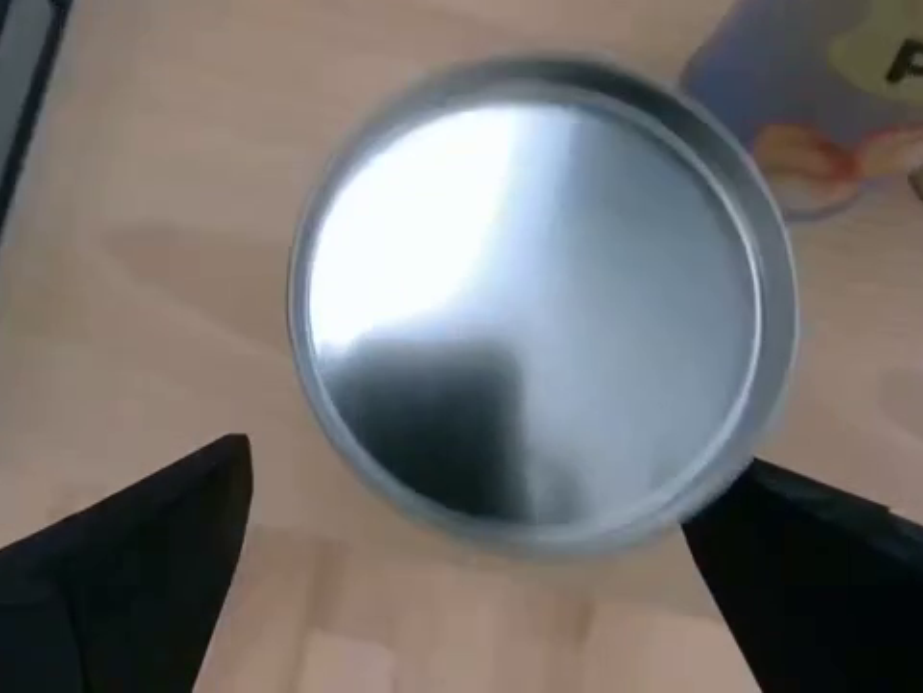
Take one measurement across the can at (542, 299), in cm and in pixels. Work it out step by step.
True size ≈ 6.9 cm
Edges: (542, 58), (542, 553)
Apparent size = 553 − 58 = 495 px
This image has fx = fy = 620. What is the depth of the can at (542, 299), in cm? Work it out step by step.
Depth = focal length × true size / apparent size = 620 × 6.9 / 495 = 8.6 cm
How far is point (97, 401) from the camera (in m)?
0.180
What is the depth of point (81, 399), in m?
0.180
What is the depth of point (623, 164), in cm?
9.0
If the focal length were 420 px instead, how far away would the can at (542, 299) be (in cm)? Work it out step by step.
Depth = focal length × true size / apparent size = 420 × 6.9 / 495 = 5.9 cm
